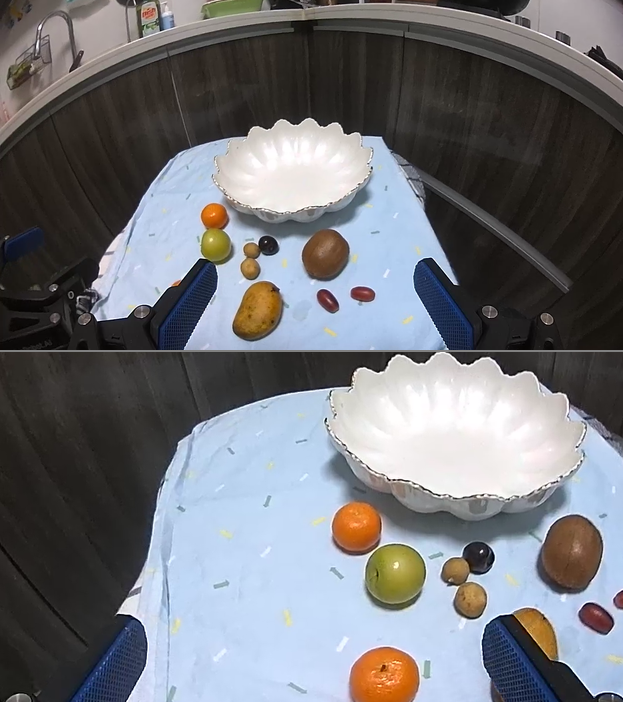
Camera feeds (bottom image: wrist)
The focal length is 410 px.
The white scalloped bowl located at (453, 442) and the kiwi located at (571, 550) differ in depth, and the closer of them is the kiwi.
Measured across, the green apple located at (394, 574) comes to 4.7 cm.
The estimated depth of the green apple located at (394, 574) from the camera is 29.7 cm.
